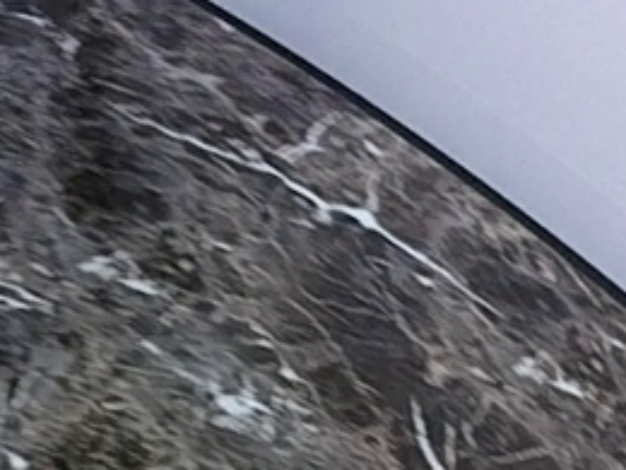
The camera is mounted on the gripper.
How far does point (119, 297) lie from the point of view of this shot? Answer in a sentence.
The range from the camera to point (119, 297) is 43.6 cm.
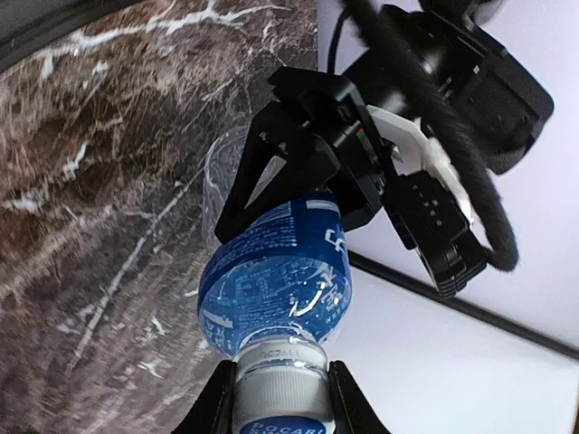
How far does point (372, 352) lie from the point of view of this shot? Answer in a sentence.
The range from the camera to point (372, 352) is 69.7 cm.
